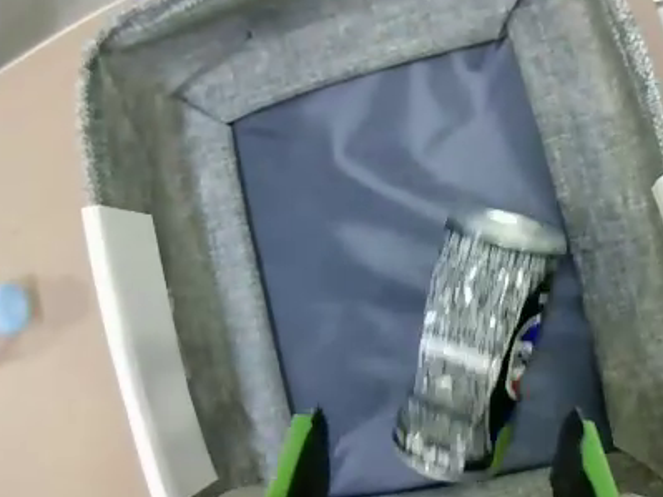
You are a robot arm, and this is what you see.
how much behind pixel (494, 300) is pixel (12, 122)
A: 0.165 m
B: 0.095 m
A: 0.165 m
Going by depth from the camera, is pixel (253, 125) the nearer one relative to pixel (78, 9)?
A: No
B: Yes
B: Yes
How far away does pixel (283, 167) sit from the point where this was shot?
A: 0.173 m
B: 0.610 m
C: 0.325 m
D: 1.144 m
C: 0.325 m
